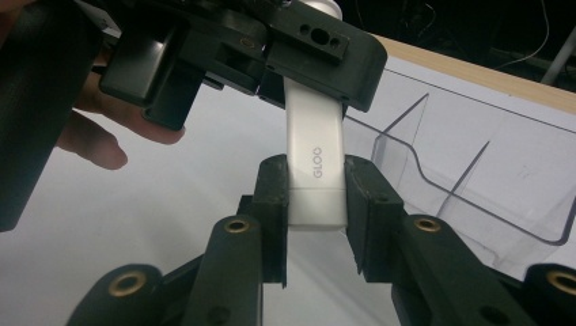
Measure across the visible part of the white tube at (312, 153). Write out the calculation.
Physical span ~ 1.8 cm
Endpoints: (287, 154), (343, 153)
Apparent span = sqrt((343 - 287)**2 + (154 - 153)**2) = 56 px
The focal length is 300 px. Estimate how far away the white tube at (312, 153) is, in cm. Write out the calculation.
Depth = focal length * physical span / apparent span = 300 * 1.8 / 56 = 9.6 cm
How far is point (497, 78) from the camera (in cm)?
41.3
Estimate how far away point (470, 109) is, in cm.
16.8
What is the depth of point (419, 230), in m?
0.067
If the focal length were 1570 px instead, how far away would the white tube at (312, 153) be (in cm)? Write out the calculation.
Depth = focal length * physical span / apparent span = 1570 * 1.8 / 56 = 50.5 cm
